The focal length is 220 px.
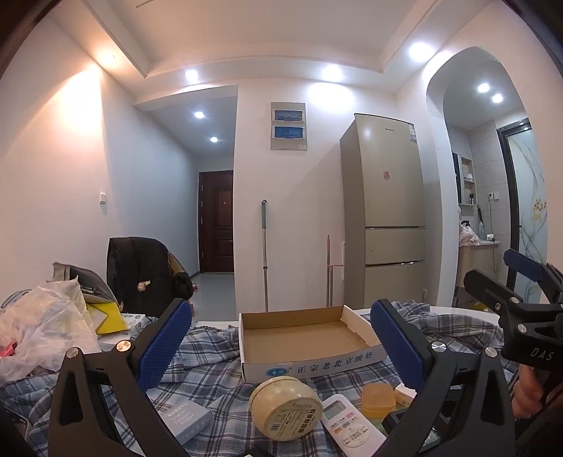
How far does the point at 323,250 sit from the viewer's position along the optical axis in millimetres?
1791

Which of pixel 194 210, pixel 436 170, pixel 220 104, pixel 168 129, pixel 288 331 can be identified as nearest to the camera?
pixel 288 331

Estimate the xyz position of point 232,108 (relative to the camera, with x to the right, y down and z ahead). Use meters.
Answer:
(-0.608, -1.600, 2.301)

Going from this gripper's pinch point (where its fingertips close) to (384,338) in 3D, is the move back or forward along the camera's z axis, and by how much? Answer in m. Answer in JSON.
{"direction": "back", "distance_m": 0.046}

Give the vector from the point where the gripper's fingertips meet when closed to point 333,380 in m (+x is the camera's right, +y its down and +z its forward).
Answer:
(0.077, 0.177, 0.132)

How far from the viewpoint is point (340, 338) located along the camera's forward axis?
388 mm

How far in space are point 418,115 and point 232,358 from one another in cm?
228.2

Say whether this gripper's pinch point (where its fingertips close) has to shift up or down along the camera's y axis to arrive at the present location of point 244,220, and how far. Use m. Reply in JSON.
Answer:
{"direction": "up", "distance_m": 0.174}

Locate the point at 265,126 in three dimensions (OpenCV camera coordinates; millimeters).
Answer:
(-138, -993, 1753)

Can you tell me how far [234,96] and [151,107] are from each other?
100.4cm

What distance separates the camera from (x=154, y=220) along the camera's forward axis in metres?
2.542

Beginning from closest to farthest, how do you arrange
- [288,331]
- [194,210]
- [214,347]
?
[214,347]
[288,331]
[194,210]

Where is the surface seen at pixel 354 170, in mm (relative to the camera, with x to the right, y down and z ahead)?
(529, -483, 1442)

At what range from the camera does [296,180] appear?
70.03 inches

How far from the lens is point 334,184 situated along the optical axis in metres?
1.787

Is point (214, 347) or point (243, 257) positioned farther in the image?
point (243, 257)

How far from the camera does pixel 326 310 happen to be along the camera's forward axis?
45.9 cm

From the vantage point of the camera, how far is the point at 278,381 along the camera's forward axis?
190 mm

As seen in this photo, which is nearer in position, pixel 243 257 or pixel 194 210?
pixel 243 257

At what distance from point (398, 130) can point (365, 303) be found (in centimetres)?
127.5

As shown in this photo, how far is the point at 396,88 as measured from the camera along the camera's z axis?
1.674 metres

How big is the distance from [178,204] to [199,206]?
1015mm

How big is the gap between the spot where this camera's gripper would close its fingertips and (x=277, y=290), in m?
1.701

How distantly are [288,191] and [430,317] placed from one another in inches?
61.32

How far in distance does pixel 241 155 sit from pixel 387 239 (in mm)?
1345

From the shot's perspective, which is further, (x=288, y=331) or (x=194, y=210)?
(x=194, y=210)

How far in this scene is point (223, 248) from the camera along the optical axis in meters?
4.345
